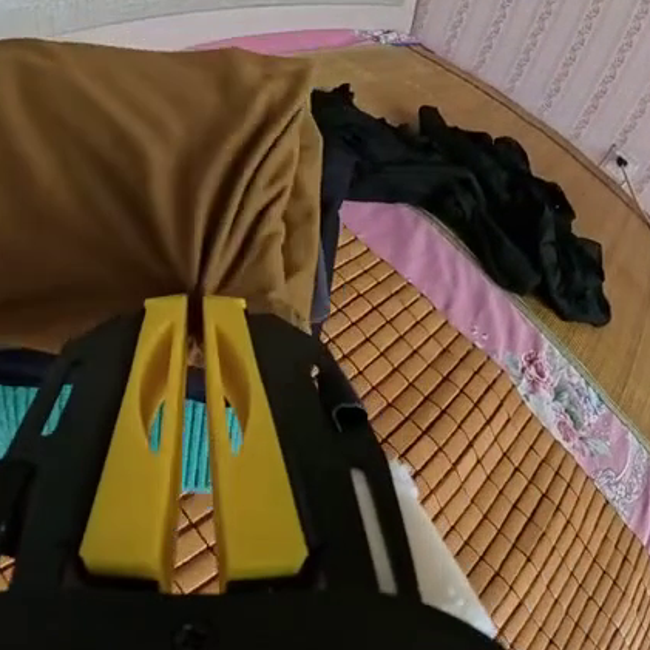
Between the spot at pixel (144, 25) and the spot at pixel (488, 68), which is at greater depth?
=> The spot at pixel (488, 68)
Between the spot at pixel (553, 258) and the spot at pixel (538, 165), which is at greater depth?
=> The spot at pixel (538, 165)
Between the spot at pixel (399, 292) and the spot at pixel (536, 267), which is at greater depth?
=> The spot at pixel (536, 267)
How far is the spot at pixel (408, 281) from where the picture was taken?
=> 0.552m
